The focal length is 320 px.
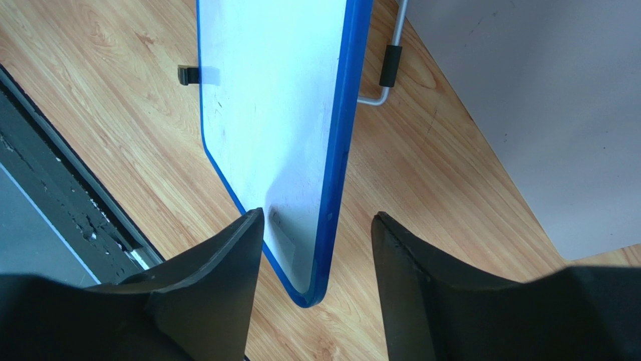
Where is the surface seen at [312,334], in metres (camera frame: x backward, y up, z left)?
(-0.340, -0.164, 0.004)

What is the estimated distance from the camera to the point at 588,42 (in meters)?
0.175

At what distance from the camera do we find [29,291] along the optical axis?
35mm

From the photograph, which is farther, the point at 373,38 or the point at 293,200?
the point at 373,38

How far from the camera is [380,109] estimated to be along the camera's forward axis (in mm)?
235

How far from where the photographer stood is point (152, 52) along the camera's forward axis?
306 millimetres

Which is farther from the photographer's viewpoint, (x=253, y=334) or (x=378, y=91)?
(x=253, y=334)

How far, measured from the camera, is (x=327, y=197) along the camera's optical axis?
0.346 feet

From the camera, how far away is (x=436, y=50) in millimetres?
206

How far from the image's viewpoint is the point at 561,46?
180mm

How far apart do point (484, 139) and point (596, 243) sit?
0.097 metres

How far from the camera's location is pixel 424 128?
8.94 inches

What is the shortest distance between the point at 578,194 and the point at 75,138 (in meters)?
0.512

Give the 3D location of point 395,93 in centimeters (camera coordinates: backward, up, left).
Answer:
(-22.7, 6.1, -5.6)

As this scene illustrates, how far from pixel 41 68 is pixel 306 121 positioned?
442 mm

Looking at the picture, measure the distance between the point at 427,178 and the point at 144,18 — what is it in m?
0.289

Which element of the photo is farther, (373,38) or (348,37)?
(373,38)
